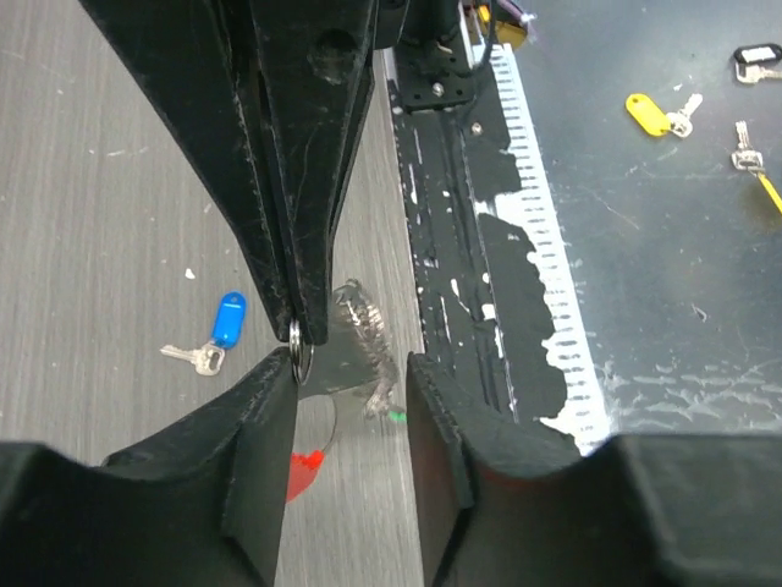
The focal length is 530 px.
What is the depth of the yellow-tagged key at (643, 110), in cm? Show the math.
Physical size ≈ 4.9 cm
Edges: (629, 96), (665, 132)
Size in pixels = √((665 - 629)² + (132 - 96)²) = 51 px
Depth = focal length · physical size / size in pixels = 530 · 4.9 / 51 = 50.9 cm
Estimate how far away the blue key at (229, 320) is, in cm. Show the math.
Physical size ≈ 4.8 cm
Edges: (221, 348), (237, 293)
Size in pixels = √((237 - 221)² + (348 - 293)²) = 57 px
Depth = focal length · physical size / size in pixels = 530 · 4.8 / 57 = 44.6 cm
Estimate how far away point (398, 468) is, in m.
0.390
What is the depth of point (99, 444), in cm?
40.6
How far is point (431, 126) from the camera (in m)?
0.495
